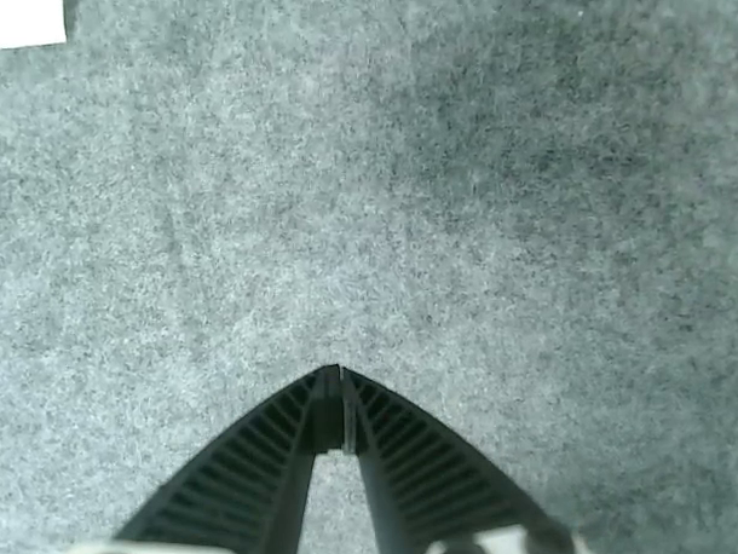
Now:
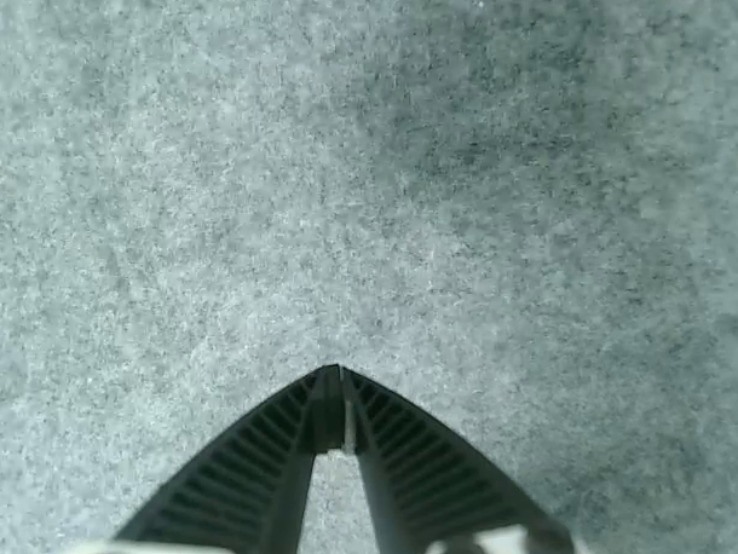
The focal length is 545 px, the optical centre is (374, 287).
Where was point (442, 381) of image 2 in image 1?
[483, 384]
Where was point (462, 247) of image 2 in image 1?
[523, 252]
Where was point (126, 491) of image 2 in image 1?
[146, 458]
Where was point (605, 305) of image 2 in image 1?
[655, 328]
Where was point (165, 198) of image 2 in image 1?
[232, 166]
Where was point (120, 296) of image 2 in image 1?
[170, 259]
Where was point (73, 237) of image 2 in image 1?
[131, 193]
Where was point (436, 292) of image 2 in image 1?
[490, 294]
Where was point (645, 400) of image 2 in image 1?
[682, 428]
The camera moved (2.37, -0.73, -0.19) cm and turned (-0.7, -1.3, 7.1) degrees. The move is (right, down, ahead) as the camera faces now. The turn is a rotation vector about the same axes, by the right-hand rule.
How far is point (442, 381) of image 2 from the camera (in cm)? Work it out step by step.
Same point in image 1: (483, 384)
Lens distortion: small
With the camera's turn undone = (483, 384) rotated by (0.7, 1.3, -7.1) degrees = (506, 363)
Disparity in x = 506 - 442 = 64 px
Pixels from centre = 506 - 374 = 132 px
Depth = (focal length × move right - pixels from centre × move ahead) / disparity = (545 × 2.37 - 132 × (-0.19)) / 64 = (1291.65 - (-25.08)) / 64 = 1316.73 / 64 = 20.6 cm
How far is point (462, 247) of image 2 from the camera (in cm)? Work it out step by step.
Same point in image 1: (523, 252)
Lens distortion: small
With the camera's turn undone = (523, 252) rotated by (0.7, 1.3, -7.1) degrees = (531, 226)
Disparity in x = 531 - 462 = 69 px
Pixels from centre = 531 - 374 = 157 px
Depth = (focal length × move right - pixels from centre × move ahead) / disparity = (545 × 2.37 - 157 × (-0.19)) / 69 = (1291.65 - (-29.83)) / 69 = 1321.48 / 69 = 19.2 cm
